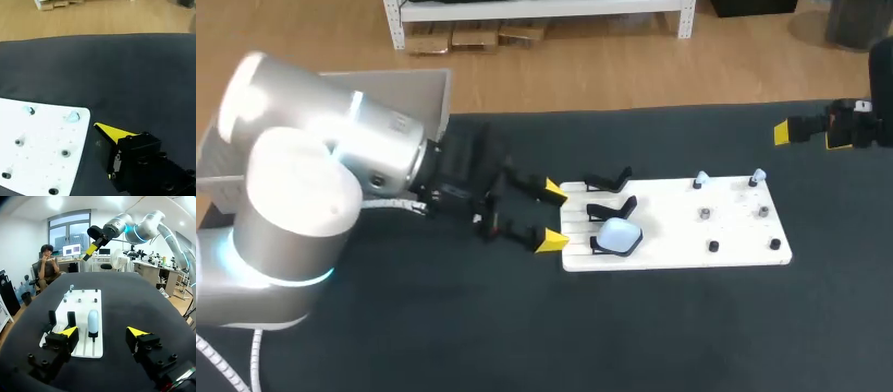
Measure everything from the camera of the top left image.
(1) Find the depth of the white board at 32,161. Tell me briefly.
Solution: 0.24 meters, roughly.
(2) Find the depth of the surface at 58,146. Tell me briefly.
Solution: 0.26 meters, roughly.
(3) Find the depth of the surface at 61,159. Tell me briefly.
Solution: 0.25 meters, roughly.
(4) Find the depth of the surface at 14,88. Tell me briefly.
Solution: 0.32 meters, roughly.
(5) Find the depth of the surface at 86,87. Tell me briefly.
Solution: 0.31 meters, roughly.
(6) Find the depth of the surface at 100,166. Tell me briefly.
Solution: 0.24 meters, roughly.
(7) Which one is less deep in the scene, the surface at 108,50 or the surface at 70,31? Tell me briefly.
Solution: That would be the surface at 108,50.
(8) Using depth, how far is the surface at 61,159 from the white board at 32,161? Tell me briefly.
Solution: Straight line: 0.05 meters.
